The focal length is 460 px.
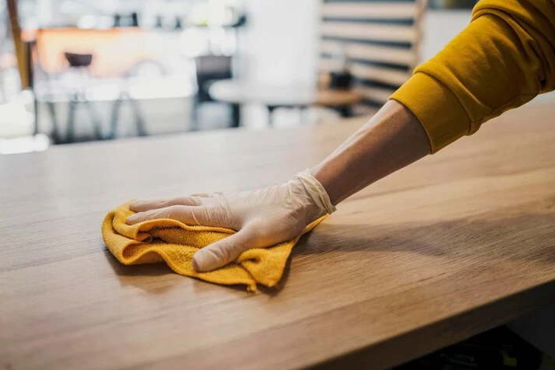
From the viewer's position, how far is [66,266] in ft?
2.04

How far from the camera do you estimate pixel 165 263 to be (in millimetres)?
645

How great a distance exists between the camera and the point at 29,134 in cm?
278

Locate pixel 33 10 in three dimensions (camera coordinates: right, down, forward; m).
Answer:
(-2.59, -1.85, 4.87)

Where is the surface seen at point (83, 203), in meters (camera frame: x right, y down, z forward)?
(-0.35, 0.03, 0.84)

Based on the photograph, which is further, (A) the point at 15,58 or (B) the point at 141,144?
(A) the point at 15,58

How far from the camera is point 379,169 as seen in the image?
72 cm

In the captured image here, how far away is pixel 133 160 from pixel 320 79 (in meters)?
3.04

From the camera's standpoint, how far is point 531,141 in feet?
4.21

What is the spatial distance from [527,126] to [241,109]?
2.70 m

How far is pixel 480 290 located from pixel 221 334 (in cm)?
34

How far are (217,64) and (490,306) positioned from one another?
13.0 feet

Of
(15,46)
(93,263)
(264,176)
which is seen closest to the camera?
(93,263)

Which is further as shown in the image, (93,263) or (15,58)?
(15,58)

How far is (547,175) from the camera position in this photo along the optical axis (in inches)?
40.3

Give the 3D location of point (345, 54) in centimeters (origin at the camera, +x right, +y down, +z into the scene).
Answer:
(65, -123, 436)

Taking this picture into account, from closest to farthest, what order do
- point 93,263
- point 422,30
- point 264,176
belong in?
1. point 93,263
2. point 264,176
3. point 422,30

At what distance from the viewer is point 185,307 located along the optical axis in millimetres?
544

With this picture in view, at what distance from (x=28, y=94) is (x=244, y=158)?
2.91m

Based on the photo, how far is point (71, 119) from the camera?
4.35 metres

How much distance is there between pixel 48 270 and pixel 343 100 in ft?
8.94

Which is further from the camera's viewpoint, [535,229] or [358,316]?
[535,229]

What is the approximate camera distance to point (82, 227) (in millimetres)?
743
